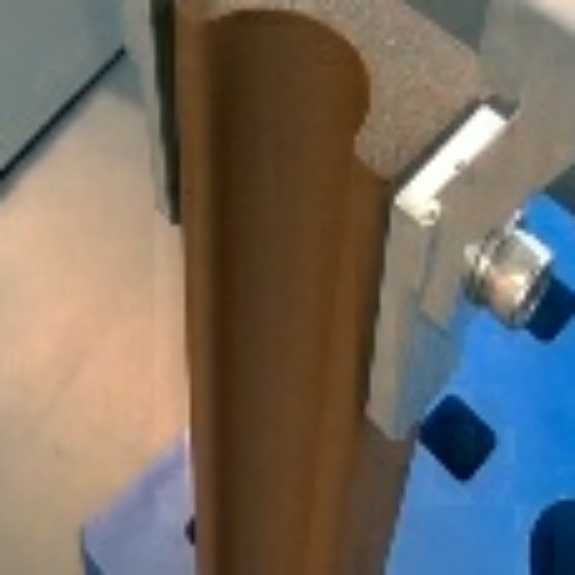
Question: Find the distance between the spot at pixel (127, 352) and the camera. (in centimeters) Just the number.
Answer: 34.8

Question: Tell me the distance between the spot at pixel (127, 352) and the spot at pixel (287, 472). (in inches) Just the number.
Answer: 7.4

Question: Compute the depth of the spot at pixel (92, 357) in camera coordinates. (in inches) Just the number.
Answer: 13.6

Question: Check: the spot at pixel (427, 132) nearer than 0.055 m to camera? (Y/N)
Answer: N.

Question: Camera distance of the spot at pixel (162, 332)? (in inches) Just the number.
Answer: 14.0

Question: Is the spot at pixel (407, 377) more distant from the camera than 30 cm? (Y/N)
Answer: N.

